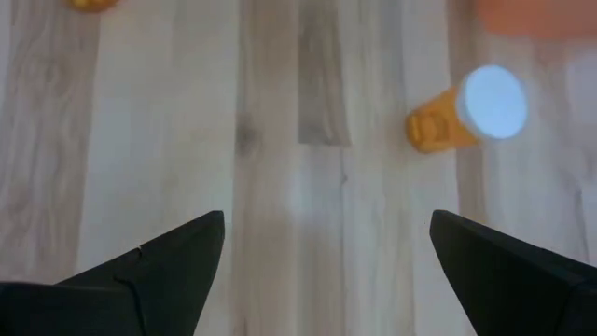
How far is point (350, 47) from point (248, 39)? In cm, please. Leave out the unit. 7.9
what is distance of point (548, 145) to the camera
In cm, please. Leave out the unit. 27.1
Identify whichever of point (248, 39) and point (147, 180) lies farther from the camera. point (248, 39)
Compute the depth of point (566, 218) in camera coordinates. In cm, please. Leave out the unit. 26.4
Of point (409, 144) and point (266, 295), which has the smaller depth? point (266, 295)
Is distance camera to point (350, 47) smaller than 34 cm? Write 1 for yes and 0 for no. 1
